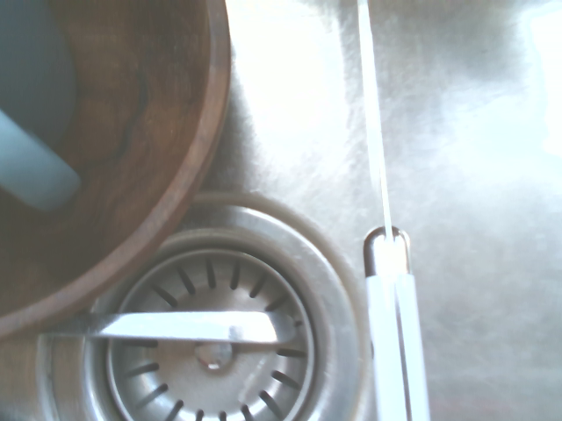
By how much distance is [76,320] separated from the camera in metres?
0.19

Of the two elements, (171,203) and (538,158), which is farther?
(538,158)

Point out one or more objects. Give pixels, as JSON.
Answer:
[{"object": "drain strainer", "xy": [213, 379]}, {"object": "wooden bowl", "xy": [168, 132]}, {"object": "knife", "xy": [392, 303]}]

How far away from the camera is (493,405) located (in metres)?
0.19

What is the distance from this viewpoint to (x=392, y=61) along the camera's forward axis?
0.22 meters

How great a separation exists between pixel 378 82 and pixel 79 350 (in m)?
0.16

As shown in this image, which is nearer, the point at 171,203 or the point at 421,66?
the point at 171,203

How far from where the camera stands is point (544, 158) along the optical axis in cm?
21.0

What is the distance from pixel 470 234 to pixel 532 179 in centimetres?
3.3

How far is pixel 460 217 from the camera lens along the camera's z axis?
8.15 inches

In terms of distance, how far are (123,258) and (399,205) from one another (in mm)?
111

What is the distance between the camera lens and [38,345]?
197 mm

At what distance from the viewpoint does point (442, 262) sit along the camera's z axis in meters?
0.20

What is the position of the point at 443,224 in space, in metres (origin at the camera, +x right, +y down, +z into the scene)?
(0.063, 0.007, 0.207)

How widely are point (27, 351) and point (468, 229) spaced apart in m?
0.17

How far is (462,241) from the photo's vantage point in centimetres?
20.5

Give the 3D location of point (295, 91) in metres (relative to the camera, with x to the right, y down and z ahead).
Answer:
(0.005, -0.047, 0.221)
